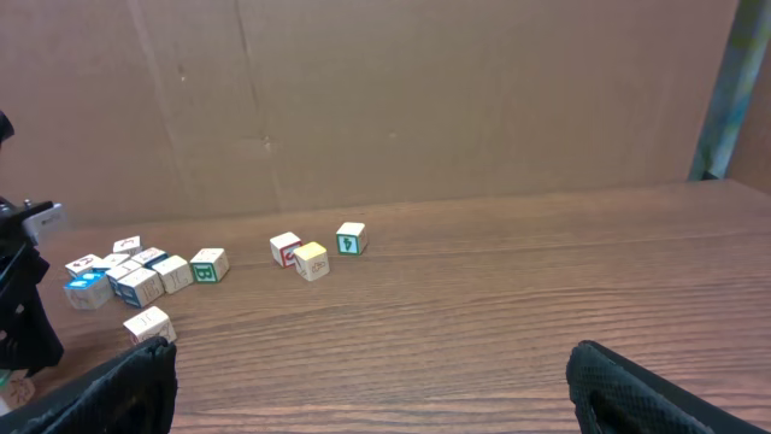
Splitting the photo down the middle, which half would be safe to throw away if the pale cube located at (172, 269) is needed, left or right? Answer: right
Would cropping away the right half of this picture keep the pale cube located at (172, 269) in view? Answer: yes
